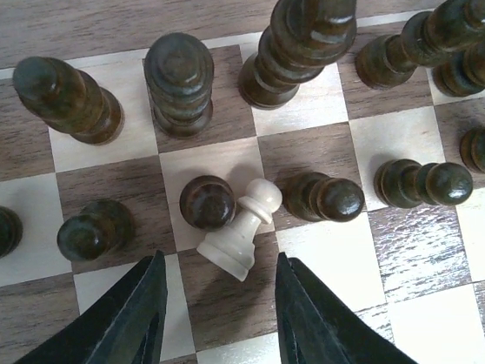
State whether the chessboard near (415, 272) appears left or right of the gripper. right
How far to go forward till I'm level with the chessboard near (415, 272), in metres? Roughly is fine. 0.01 metres
